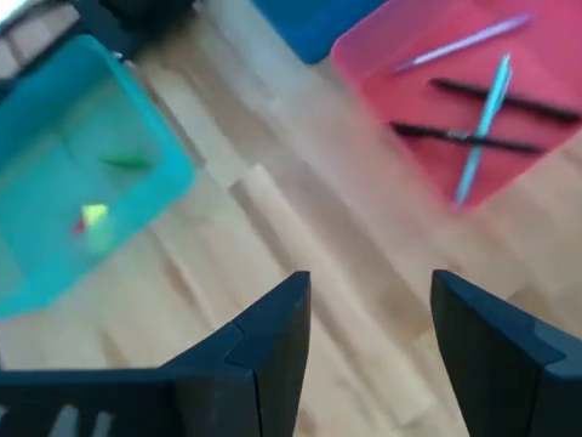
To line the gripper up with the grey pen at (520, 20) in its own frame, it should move 16.3 centimeters right and 10.3 centimeters up.
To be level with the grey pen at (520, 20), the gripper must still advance 32.1 centimeters.
